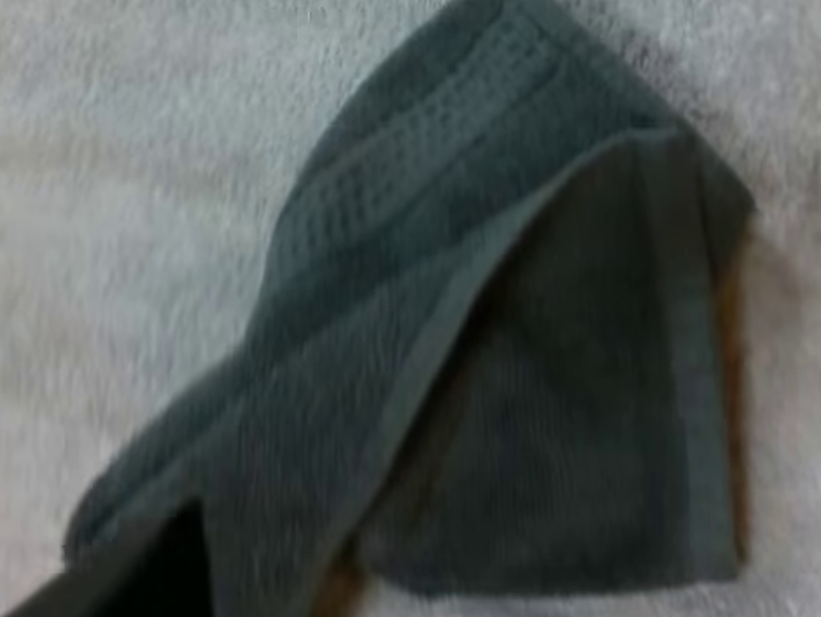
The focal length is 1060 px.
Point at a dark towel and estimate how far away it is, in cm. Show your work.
Pixel: (466, 400)
Edges: (270, 245), (734, 553)
Apparent size = sqrt((734 - 270)^2 + (553 - 245)^2) = 557 px
Actual size ≈ 17.1 cm
Distance = focal length * actual size / apparent size = 1060 * 17.1 / 557 = 32.5 cm
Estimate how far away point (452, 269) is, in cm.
32.2
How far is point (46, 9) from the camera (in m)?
0.450
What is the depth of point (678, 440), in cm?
30.9
